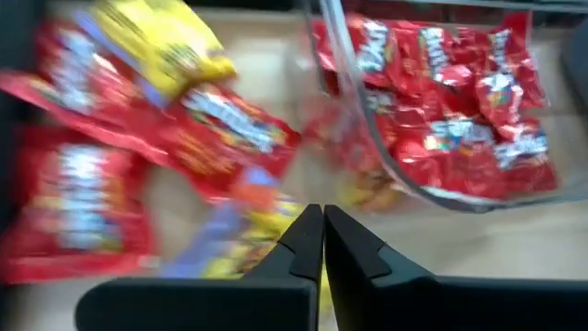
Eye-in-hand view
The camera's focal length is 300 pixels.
How far apart, point to point, are the surface at <133, 211> and the yellow candy packet at pixel <263, 231>? Answer in centimeters. Round it. Number only.
Answer: 7
How far does the camera sit from the yellow candy packet at pixel <263, 231>? Answer in centimeters. Round it. Number only.
Answer: 16
farther from camera: the surface at <115, 226> or the surface at <531, 157>?
Answer: surface at <531, 157>
How much distance separates the camera from the surface at <133, 211>? Answer in centimeters. Round it. Number only.
Answer: 15
